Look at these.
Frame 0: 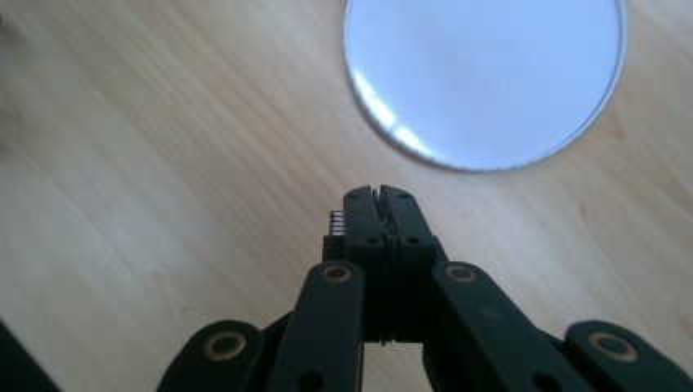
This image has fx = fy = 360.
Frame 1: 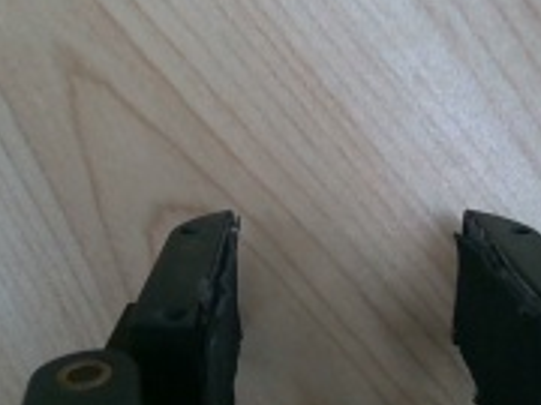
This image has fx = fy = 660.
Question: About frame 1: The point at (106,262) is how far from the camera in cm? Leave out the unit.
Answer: 11.3

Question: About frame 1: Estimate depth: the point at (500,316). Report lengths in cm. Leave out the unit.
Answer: 7.8

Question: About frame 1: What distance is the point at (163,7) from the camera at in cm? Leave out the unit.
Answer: 11.3

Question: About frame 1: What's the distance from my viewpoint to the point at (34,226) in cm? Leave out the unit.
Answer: 11.3

